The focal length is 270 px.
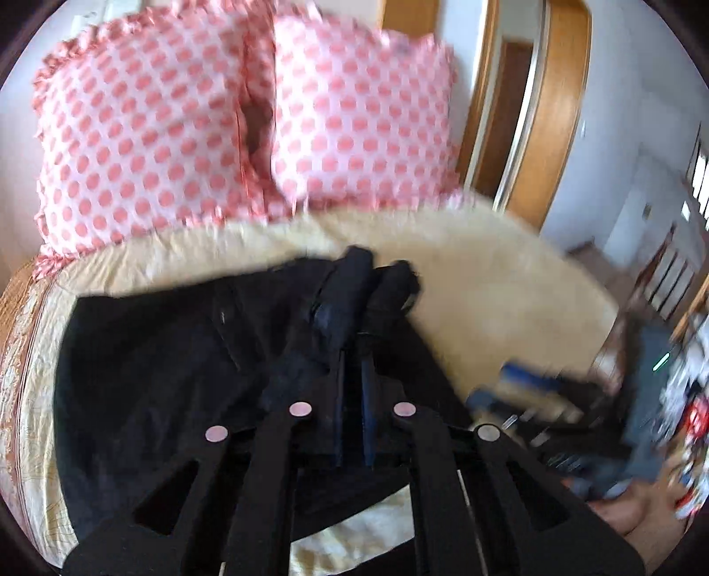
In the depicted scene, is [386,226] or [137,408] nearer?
[137,408]

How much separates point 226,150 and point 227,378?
0.368 metres

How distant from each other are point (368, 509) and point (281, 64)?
1.955ft

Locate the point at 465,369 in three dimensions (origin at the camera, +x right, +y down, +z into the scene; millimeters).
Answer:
(109, 77, 241)

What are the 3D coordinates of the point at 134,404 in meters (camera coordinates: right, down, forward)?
(-0.168, 0.088, 0.143)

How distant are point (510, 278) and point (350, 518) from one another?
0.384m

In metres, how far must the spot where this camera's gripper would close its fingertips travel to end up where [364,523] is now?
0.124

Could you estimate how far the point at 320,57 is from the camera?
0.327m

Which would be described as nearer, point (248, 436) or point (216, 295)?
point (248, 436)

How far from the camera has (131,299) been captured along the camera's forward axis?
0.707 feet

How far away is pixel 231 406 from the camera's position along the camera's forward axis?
163 millimetres

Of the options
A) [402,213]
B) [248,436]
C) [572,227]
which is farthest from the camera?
[572,227]

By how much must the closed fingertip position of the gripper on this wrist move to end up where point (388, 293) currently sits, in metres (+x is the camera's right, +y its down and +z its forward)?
(0.022, -0.032, 0.041)

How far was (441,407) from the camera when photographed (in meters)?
0.183

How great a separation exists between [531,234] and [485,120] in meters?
2.637

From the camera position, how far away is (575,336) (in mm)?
296

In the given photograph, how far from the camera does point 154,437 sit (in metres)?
0.136

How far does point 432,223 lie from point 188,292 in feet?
1.338

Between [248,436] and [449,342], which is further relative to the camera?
[449,342]

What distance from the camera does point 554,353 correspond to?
0.877ft

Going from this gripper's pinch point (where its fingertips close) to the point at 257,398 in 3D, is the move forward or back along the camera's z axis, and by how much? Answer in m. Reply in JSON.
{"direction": "forward", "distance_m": 0.039}

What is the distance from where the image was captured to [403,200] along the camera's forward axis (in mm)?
516

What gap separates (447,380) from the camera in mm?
206

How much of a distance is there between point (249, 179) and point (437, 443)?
0.463 meters

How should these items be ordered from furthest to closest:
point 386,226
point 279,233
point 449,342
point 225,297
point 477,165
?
point 477,165, point 386,226, point 279,233, point 449,342, point 225,297

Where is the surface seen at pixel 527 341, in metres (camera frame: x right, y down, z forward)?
(0.210, 0.063, 0.278)

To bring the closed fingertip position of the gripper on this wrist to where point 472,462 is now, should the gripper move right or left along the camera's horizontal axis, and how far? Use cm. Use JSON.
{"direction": "right", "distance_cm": 3.5}
